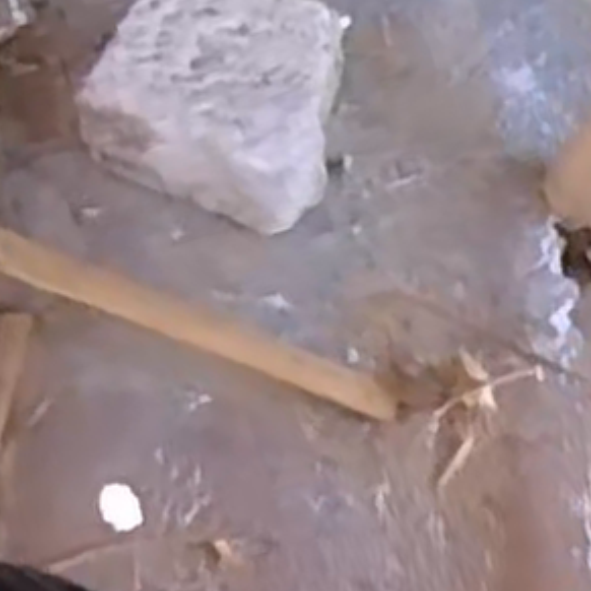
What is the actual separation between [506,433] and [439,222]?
132 millimetres

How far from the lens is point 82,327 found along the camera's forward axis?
797mm

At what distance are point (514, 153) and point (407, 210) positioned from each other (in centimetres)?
7.2

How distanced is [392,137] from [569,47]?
0.121m

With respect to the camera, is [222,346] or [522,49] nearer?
[222,346]

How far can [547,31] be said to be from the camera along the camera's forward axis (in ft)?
2.845

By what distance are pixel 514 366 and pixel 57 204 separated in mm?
273

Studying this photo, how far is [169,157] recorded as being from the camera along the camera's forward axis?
0.785 m

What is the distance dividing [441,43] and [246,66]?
0.498 ft

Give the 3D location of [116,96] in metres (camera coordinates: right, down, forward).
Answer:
(-0.095, -0.106, 0.768)

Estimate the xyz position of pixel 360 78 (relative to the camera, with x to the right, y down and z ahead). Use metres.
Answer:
(0.039, -0.129, 0.859)

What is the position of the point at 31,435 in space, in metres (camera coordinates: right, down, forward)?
(-0.137, 0.072, 0.769)

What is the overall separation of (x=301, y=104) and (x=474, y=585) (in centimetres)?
26.0

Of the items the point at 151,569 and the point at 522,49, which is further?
the point at 522,49

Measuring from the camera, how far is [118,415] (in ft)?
2.510

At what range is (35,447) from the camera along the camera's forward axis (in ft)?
2.516

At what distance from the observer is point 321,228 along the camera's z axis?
0.819 meters

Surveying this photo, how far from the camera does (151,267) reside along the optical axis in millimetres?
808

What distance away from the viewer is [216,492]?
0.754 metres

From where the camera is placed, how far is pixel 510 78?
0.854 m
